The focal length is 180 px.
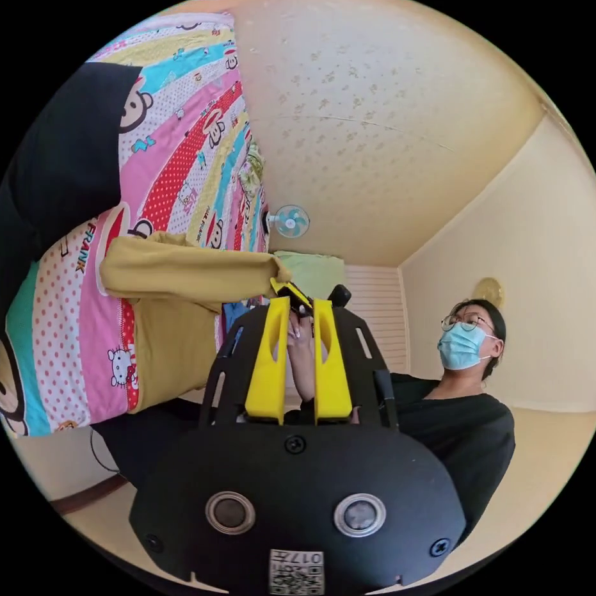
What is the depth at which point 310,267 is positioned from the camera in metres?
3.045

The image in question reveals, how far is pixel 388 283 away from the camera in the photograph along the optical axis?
11.358 feet

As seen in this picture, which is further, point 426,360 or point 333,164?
point 426,360

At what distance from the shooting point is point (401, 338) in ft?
10.542

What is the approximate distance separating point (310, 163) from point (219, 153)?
1.009 m

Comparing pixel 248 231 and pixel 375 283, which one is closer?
pixel 248 231

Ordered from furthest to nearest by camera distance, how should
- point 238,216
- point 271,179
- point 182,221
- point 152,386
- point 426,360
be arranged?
point 426,360 → point 271,179 → point 238,216 → point 182,221 → point 152,386

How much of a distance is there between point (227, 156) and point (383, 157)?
1348mm

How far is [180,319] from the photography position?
54.7 centimetres

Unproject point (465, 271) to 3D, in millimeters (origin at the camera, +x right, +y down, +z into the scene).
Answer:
(2263, -389, 1798)

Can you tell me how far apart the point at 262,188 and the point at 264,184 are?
0.080m

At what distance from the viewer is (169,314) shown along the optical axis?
49.2cm

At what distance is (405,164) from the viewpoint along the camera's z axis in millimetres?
1269

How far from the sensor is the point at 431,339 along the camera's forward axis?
2.503 metres

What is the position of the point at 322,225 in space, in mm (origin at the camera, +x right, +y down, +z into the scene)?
(339, -1005, 2361)

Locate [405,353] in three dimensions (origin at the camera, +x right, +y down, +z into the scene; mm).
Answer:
(2171, 1114, 3152)

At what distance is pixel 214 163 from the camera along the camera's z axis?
2.265 feet

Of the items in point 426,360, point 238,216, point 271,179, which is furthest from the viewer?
point 426,360

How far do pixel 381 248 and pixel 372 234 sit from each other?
0.491 m

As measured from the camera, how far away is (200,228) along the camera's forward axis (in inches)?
26.56

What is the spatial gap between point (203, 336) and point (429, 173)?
7.656 feet

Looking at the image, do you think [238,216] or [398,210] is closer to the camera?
[238,216]

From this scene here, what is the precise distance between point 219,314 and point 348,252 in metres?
2.727
